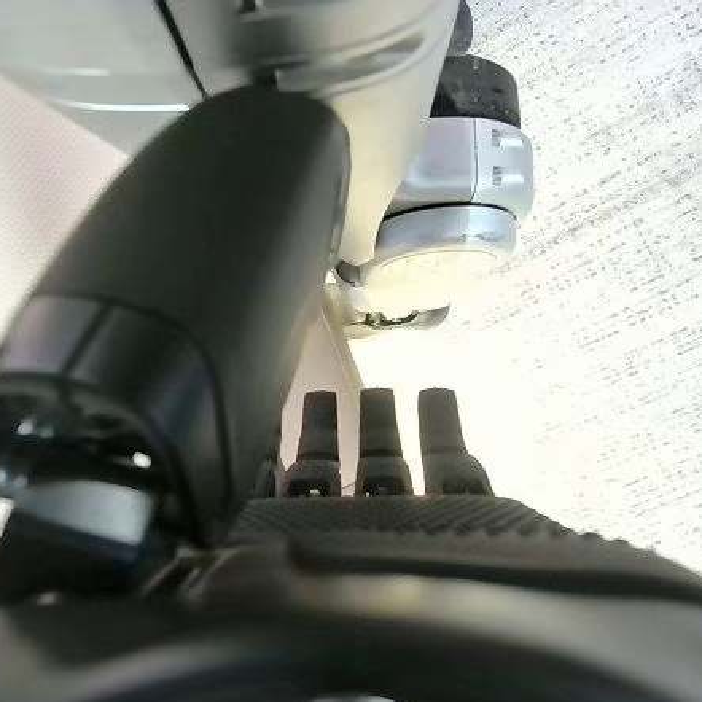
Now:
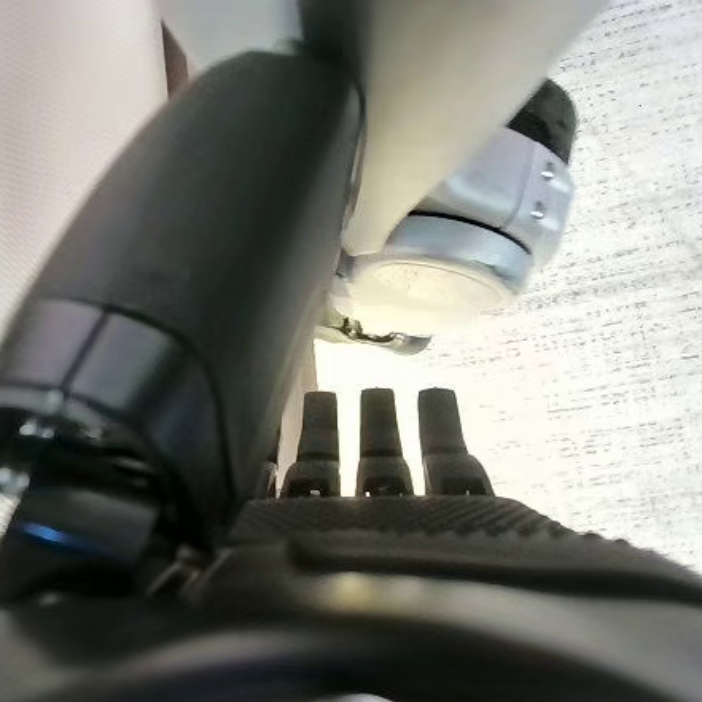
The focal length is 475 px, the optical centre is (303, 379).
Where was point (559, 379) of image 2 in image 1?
[582, 313]
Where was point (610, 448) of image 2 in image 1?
[650, 364]
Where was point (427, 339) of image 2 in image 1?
[446, 308]
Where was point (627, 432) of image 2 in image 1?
[662, 344]
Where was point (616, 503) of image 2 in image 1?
[673, 416]
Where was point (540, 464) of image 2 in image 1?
[588, 398]
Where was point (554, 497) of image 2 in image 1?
[611, 426]
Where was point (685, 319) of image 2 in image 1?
[684, 223]
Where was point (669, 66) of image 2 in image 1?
out of view
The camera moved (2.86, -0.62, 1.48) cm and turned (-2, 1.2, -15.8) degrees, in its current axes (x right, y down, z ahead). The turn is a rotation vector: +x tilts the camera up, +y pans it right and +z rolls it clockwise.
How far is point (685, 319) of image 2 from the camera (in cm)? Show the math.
Match in image 1: (684, 223)
Lens distortion: small
Without the rotation = (684, 223) rotated by (2, -1.2, 15.8) degrees = (701, 315)
Shift in x = 701 - 685 = 16 px
Pixels from centre = 701 - 303 = 398 px
Depth = (focal length × move right - pixels from centre × move ahead) / shift = (475 × 2.86 - 398 × 1.48) / 16 = (1358.5 - 589.04) / 16 = 769.46 / 16 = 48.1 cm
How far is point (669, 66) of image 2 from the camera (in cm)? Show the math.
Match in image 1: out of view, so can't triangulate
Estimated depth ≈ 47.0 cm
